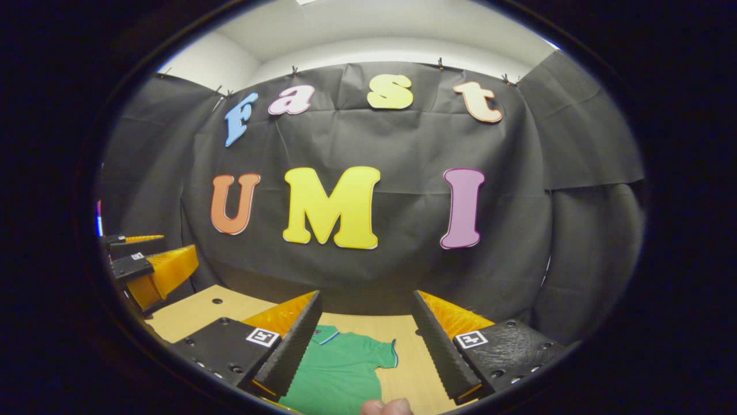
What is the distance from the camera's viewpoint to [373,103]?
674 millimetres

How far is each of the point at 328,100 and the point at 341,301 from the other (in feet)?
3.145

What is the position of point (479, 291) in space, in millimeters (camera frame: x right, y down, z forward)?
(433, 356, 570)

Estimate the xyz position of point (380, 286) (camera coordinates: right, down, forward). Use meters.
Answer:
(0.039, 0.296, 0.607)

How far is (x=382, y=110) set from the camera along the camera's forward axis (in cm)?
66.6

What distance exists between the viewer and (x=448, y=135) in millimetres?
623

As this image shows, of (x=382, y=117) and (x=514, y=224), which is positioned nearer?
(x=514, y=224)

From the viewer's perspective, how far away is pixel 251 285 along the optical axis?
619mm

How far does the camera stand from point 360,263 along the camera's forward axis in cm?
59.8

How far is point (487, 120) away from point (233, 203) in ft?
3.911

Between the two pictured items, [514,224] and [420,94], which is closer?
[514,224]

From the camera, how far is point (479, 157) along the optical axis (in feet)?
1.927

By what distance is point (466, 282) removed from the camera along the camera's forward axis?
1.952 ft

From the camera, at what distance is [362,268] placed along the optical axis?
0.597m

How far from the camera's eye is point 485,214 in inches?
22.23

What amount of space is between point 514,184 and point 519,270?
15.22 inches

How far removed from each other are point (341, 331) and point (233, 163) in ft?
3.007

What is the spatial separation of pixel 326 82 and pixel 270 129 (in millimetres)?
388

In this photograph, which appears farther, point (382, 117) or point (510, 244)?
point (382, 117)

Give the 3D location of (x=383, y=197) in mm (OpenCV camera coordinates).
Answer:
(44, -54, 601)

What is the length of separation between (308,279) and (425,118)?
84.6cm
